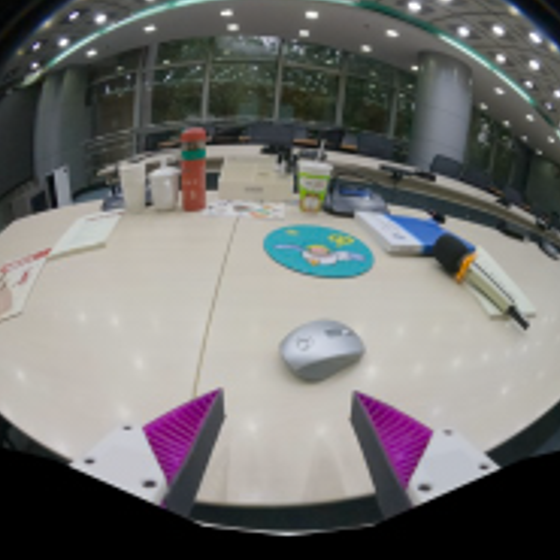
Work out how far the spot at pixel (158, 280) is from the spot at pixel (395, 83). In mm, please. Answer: about 6187 millimeters
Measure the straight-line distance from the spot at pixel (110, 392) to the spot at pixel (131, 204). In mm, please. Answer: about 591 millimeters
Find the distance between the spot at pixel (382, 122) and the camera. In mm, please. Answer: about 4666 millimeters
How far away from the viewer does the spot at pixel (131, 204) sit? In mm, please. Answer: about 645 millimeters
